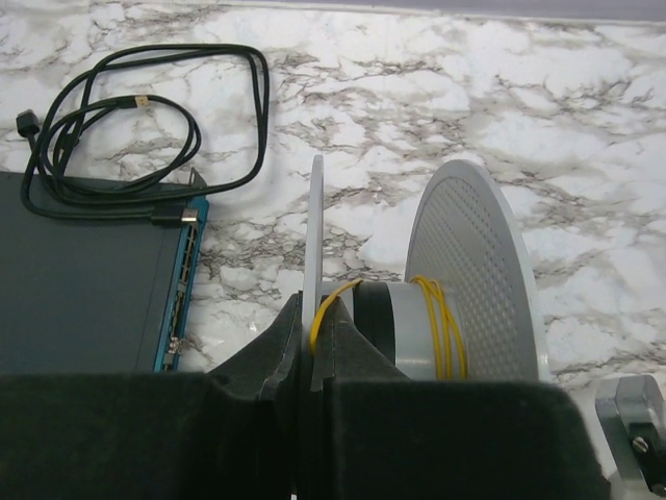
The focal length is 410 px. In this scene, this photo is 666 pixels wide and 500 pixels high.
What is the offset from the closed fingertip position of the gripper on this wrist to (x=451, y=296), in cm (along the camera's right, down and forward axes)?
(6.0, 0.0, 4.0)

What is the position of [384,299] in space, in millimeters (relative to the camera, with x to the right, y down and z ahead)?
(22, 20, 185)

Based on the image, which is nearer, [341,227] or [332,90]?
[341,227]

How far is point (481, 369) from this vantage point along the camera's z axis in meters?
0.159

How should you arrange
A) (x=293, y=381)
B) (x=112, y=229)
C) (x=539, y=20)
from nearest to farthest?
1. (x=293, y=381)
2. (x=112, y=229)
3. (x=539, y=20)

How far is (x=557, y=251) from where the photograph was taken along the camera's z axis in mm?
408

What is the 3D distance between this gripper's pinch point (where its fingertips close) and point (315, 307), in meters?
0.030

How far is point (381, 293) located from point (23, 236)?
377mm

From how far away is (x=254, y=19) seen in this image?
0.496 meters

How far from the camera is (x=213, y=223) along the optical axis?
0.430 m

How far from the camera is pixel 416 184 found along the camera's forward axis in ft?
1.417

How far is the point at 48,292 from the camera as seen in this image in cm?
37.2

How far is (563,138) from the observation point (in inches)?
17.31

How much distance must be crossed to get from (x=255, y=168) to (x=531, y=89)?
32.2 cm

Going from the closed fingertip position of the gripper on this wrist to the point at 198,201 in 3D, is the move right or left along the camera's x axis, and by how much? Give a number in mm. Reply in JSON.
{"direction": "left", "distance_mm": 131}

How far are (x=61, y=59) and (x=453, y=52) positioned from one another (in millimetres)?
471

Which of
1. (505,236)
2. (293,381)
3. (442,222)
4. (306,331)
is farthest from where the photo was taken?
(442,222)

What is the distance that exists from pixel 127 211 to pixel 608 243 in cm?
47.3

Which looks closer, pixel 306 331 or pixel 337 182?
pixel 306 331

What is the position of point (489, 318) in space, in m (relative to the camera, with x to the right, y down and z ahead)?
(0.058, 0.024, 0.154)

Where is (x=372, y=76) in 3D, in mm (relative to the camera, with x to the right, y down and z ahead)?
(42, -205, 468)

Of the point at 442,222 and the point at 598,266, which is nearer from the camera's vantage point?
the point at 442,222

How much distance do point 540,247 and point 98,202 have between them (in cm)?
43.2

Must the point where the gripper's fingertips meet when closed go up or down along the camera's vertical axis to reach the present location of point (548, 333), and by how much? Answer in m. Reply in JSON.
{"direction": "down", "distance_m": 0.057}

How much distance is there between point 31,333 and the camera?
36.3 cm

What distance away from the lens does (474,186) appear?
17.1cm

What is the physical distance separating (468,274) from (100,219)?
1.113 ft
